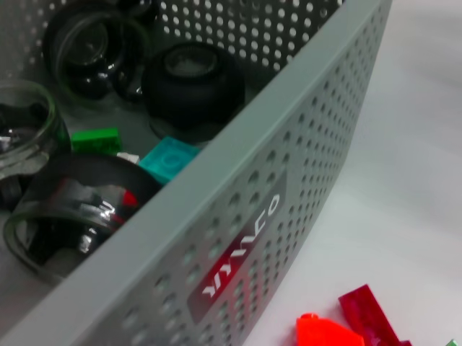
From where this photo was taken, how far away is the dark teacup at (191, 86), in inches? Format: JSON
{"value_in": 11.4}
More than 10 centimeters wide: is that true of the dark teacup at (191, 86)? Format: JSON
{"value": false}
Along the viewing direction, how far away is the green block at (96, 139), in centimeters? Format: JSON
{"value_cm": 30.6}
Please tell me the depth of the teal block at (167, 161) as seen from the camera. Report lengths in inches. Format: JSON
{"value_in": 11.6}
